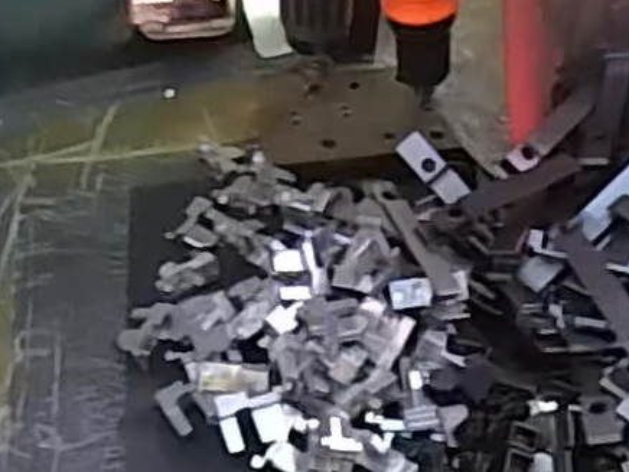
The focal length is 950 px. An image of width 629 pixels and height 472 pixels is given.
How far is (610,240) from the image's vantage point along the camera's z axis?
49.1 centimetres

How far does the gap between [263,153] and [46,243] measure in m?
0.141

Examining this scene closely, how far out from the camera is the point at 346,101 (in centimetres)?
60.7

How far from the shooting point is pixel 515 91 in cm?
51.5

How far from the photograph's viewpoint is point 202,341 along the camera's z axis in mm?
463

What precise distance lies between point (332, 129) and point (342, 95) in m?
0.034

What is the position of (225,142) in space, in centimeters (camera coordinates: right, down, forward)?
(-5.6, -5.9, 59.3)

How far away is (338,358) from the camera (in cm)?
44.3

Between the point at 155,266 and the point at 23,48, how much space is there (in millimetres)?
251

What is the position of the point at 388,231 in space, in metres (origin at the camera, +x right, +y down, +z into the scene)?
(0.037, -0.002, 0.484)

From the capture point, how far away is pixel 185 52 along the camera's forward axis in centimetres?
69.6

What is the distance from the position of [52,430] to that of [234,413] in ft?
0.320

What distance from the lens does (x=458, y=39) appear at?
58.7 centimetres

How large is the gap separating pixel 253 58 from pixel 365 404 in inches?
12.46

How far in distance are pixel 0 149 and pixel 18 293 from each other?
13.3 centimetres

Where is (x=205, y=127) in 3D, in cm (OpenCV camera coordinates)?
(-7.2, -7.0, 61.6)

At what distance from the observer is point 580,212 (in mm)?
495

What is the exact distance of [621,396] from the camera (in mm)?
436
